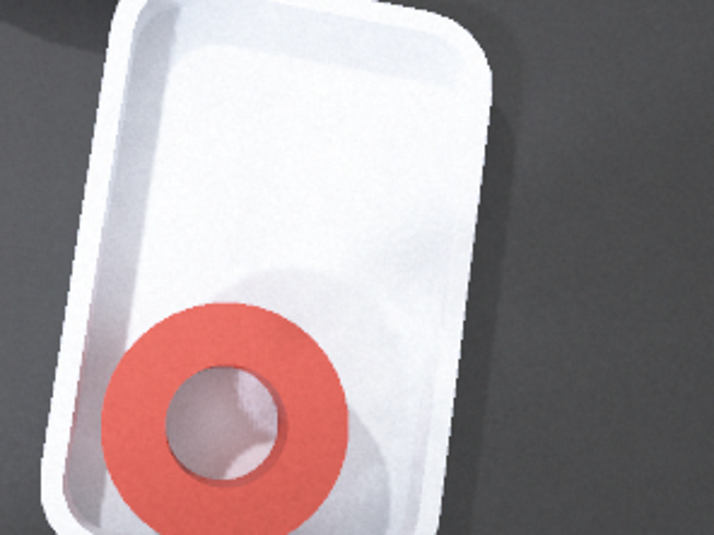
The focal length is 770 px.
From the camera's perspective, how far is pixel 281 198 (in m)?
0.227

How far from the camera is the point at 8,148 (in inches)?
8.39

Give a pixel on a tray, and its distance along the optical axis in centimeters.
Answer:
[295,218], 22.7 centimeters

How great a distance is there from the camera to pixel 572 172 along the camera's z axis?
9.96 inches

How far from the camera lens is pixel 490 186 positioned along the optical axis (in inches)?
9.68

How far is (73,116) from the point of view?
219 millimetres

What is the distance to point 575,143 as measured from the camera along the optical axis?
0.255 m
